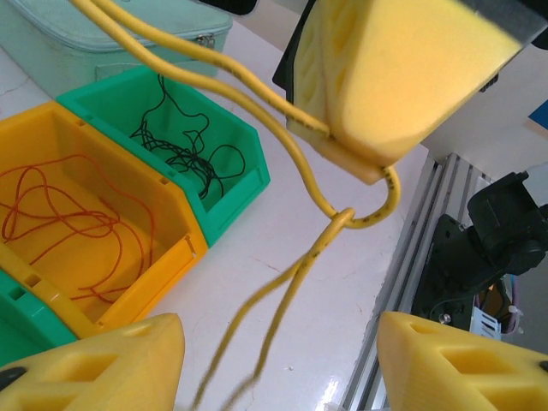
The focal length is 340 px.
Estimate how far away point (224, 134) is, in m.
0.37
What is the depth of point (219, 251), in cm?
34.3
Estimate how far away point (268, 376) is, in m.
0.29
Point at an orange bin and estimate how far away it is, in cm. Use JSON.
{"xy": [138, 241], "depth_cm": 31.3}
